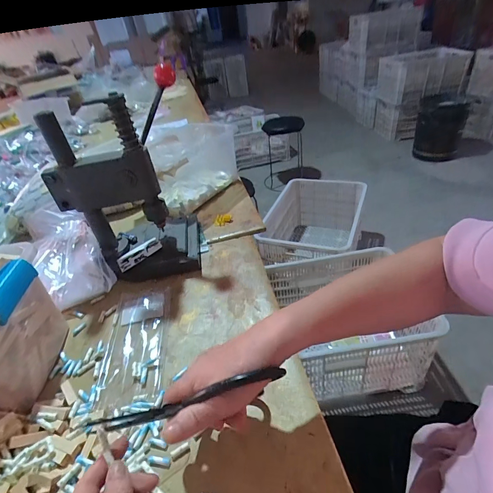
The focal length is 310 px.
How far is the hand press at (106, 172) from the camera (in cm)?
53.2
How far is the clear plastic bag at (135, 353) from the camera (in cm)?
46.2
